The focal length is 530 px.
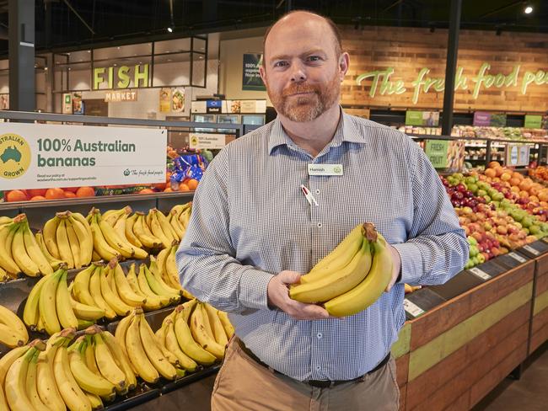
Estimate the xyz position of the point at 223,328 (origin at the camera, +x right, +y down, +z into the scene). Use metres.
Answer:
(-0.24, 0.59, 2.57)

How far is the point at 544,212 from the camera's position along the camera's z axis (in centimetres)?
531

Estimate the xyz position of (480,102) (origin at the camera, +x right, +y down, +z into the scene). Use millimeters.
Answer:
(4738, -2374, 12227)

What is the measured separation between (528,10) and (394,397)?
43.8 ft

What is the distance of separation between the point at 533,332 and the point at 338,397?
11.2 ft

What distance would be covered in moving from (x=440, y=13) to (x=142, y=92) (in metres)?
8.32

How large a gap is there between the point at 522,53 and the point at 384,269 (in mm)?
12896

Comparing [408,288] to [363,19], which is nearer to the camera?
[408,288]

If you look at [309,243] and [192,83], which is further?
[192,83]

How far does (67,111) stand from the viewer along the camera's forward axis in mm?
17750

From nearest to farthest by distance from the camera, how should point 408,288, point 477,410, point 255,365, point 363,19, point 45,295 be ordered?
1. point 255,365
2. point 45,295
3. point 408,288
4. point 477,410
5. point 363,19

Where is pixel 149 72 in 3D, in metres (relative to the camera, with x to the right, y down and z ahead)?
(-3.43, -3.66, 14.66)

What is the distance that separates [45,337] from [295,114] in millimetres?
1456

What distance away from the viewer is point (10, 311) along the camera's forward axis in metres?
2.19

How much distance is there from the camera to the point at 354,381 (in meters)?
1.53

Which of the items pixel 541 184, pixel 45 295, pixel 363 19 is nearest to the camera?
pixel 45 295

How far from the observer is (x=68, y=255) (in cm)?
256

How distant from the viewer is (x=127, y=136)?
2945 millimetres

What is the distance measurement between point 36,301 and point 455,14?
6.35m

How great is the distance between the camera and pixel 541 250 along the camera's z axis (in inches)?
174

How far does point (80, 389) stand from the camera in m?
1.92

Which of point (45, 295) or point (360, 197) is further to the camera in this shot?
point (45, 295)

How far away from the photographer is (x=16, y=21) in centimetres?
379
